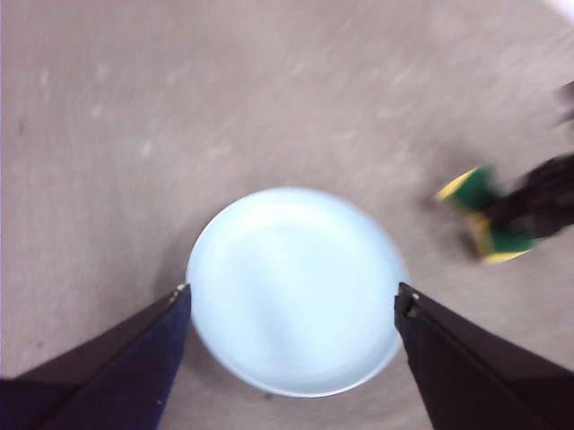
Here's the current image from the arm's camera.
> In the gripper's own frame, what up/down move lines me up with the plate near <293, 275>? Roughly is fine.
down 117 millimetres
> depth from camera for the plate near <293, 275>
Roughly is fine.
386 millimetres
